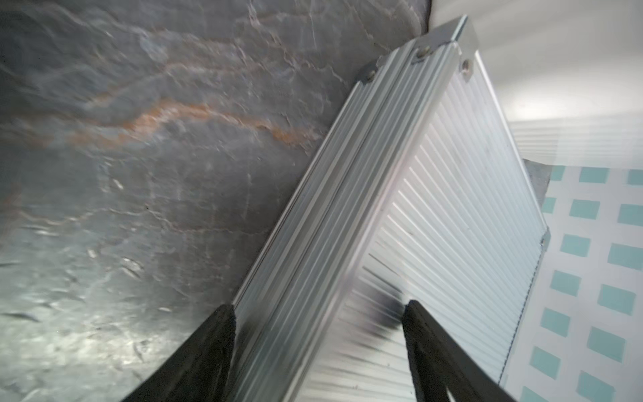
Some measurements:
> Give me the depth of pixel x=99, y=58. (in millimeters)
Approximately 84 millimeters
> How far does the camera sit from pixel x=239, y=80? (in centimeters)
Approximately 11.1 centimeters
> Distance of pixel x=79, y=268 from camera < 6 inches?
Yes
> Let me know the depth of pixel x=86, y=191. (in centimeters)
Approximately 8.7 centimeters
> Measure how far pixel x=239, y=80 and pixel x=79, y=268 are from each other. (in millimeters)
Approximately 99 millimeters
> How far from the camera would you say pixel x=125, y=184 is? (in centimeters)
Approximately 9.2 centimeters
